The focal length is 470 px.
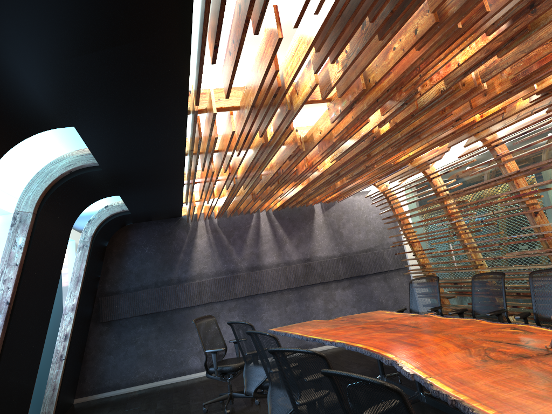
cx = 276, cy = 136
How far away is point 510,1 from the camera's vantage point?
2594 millimetres

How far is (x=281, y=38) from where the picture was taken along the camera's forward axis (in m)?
2.56

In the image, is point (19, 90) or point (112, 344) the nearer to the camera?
point (19, 90)

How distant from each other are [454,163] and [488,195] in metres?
1.98

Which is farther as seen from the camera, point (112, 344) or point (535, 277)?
point (112, 344)

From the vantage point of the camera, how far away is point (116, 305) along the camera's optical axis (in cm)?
907

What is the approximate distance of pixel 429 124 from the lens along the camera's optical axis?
4991mm

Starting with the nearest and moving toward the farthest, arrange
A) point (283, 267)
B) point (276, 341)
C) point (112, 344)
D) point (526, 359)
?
point (526, 359), point (276, 341), point (112, 344), point (283, 267)

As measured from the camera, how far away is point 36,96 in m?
3.06

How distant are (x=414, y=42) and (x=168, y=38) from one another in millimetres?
1481

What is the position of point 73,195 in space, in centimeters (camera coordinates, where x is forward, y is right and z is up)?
(552, -237, -69)

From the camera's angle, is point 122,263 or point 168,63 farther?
point 122,263

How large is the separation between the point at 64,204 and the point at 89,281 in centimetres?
324

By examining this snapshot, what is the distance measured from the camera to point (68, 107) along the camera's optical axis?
131 inches

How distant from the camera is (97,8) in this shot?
2.26 m

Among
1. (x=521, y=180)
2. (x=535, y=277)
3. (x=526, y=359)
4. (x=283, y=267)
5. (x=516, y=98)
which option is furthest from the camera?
(x=283, y=267)

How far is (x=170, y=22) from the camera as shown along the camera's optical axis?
248cm

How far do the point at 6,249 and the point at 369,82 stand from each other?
377 cm

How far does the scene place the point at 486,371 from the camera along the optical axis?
128 inches

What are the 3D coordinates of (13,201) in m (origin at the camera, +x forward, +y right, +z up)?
(7.84, -4.36, -1.09)

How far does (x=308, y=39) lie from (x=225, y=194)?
5087mm

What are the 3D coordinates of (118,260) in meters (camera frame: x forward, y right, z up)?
(9.34, -3.12, -2.45)

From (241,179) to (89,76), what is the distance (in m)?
3.49
